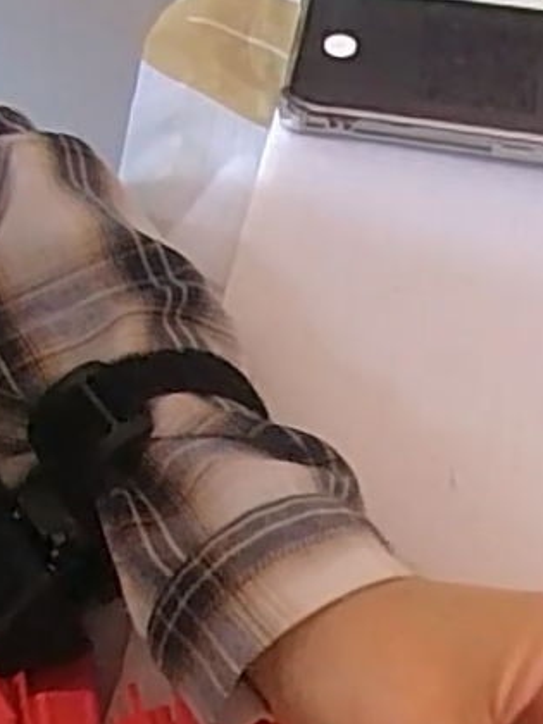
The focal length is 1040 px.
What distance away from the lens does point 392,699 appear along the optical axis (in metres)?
0.22

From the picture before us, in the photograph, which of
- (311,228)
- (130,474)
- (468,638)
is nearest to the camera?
(468,638)

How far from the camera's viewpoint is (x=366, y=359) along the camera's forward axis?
374 mm

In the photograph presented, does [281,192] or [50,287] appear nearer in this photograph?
[50,287]

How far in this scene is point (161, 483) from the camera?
287 millimetres

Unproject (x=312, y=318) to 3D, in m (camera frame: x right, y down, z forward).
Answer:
(0.015, -0.015, 0.383)

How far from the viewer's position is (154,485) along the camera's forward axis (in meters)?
0.29

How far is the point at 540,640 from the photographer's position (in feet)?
0.76

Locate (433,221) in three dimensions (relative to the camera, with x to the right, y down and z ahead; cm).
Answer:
(6.0, -5.1, 40.9)

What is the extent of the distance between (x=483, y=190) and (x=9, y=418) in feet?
0.68

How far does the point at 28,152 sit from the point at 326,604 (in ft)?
0.59

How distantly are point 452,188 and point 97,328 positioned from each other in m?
0.17

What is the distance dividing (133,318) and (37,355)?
3.1cm

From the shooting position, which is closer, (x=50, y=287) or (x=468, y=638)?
(x=468, y=638)

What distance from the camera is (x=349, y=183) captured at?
420 mm

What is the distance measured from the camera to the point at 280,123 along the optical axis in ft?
1.40

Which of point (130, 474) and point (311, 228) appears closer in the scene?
point (130, 474)

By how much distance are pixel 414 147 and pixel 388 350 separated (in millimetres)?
93

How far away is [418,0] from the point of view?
461 millimetres

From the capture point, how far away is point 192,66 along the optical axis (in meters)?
0.45

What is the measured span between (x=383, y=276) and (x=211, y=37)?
139 mm

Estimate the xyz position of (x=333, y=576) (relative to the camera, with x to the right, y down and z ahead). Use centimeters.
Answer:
(1.5, 5.2, 25.0)

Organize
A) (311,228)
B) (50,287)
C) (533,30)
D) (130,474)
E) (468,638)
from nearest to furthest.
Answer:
(468,638) < (130,474) < (50,287) < (311,228) < (533,30)
